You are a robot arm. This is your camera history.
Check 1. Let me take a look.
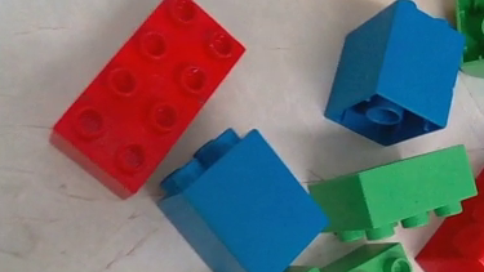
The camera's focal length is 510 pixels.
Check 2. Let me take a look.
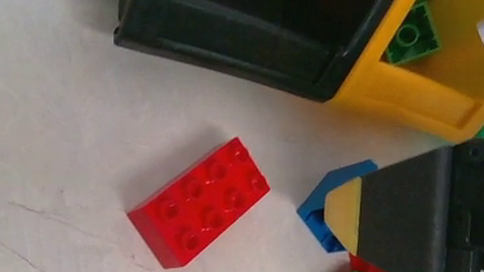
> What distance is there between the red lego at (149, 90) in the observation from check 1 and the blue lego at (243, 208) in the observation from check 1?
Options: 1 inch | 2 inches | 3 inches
2 inches
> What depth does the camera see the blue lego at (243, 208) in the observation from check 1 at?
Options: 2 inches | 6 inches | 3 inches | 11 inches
6 inches
